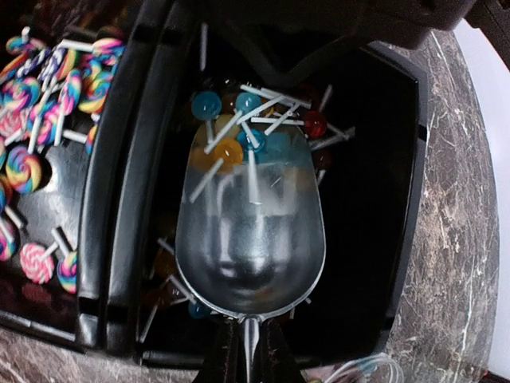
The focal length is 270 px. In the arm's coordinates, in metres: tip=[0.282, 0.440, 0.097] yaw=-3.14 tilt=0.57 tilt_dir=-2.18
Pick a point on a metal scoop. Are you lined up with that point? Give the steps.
Metal scoop: pixel (250, 258)
Going straight down, the gripper lands at: (204, 272)
Error right in the image: about 0.004 m
Error up in the image: about 0.026 m
Image right, in the arm's axes = (cos(yaw), sin(yaw)) = (cos(-3.14), sin(-3.14)) = (-1.000, -0.002)
Image up, in the arm's axes = (-sin(yaw), cos(yaw)) = (0.002, -1.000)
Move = error right * image right + error up * image up = 0.004 * (-1.000, -0.002) + 0.026 * (0.002, -1.000) = (-0.004, -0.026) m
Target = tip + move = (0.282, 0.440) + (-0.004, -0.026) = (0.278, 0.414) m
Distance to move = sqrt((-0.004)^2 + (-0.026)^2) = 0.026 m
Lined up (within 0.02 m)? 0.026 >= 0.02, so no
